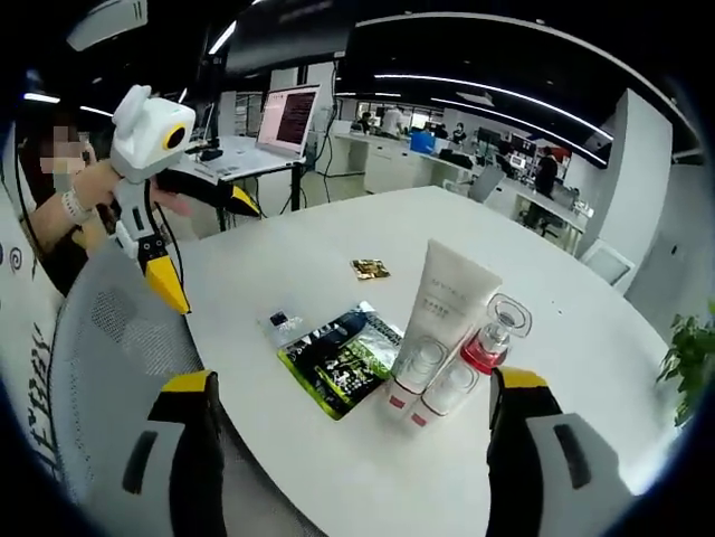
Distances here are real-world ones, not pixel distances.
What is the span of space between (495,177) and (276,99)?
1.836 meters

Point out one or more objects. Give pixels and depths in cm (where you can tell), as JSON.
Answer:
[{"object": "tube", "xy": [442, 308], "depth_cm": 16.8}, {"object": "clear bottle", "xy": [493, 336]}, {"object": "mesh chair", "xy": [101, 357]}, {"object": "packet", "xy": [337, 359], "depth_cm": 28.0}]

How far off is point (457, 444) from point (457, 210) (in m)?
0.825

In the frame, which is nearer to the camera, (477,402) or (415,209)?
(477,402)

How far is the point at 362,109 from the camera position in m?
4.730

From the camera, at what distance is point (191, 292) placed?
0.336 metres

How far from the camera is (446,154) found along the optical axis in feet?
7.585

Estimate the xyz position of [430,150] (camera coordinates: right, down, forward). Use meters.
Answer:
(0.901, -1.396, 2.425)

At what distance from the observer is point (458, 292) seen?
15.6cm

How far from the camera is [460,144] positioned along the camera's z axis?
182.29 inches

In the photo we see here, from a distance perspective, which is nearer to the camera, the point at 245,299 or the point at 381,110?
the point at 245,299

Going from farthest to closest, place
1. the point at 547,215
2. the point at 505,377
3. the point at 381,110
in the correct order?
the point at 381,110
the point at 547,215
the point at 505,377

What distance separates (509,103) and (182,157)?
19.689 ft

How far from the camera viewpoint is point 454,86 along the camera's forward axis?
3.813m

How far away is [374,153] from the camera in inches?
109.30

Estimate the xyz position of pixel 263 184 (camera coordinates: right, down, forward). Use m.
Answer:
(-0.816, -0.764, 1.914)

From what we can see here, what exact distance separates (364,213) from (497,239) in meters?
0.445

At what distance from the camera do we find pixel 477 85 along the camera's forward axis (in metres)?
3.145
